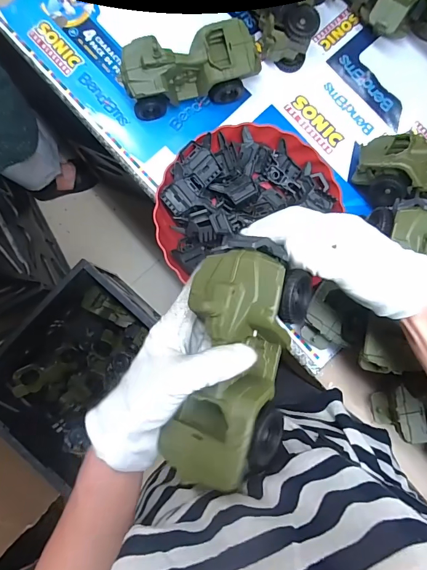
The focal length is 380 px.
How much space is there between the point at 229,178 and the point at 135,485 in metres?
0.386

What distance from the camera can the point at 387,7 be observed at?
0.510 metres

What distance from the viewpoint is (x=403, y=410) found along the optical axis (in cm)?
45.9

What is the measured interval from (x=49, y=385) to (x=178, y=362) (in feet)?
3.034

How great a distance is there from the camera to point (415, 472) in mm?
524

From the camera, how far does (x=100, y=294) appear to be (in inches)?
42.38

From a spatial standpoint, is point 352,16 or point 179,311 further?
point 352,16

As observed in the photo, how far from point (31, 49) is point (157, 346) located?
51.9 centimetres

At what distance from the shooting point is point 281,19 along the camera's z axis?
49.1cm

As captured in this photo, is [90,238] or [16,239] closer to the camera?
[16,239]

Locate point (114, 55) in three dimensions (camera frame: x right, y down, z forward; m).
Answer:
(-0.148, -0.343, 0.559)

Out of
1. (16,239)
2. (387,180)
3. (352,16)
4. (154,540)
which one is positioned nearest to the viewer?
(154,540)

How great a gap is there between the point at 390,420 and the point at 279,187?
34.5 centimetres

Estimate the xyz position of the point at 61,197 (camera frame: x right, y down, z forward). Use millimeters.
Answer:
(-496, -287, 1228)

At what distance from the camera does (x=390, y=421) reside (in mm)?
487

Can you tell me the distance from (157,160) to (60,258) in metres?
0.766

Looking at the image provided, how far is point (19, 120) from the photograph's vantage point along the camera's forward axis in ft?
2.856

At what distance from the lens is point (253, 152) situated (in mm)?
512

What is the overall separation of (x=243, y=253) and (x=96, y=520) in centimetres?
23.3

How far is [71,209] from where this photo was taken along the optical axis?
1246mm

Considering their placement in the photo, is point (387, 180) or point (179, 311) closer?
point (179, 311)

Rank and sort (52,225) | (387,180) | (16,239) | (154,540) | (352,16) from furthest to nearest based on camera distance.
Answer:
(52,225)
(16,239)
(352,16)
(387,180)
(154,540)

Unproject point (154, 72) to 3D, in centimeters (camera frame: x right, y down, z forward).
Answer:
(-7.7, -27.4, 48.5)
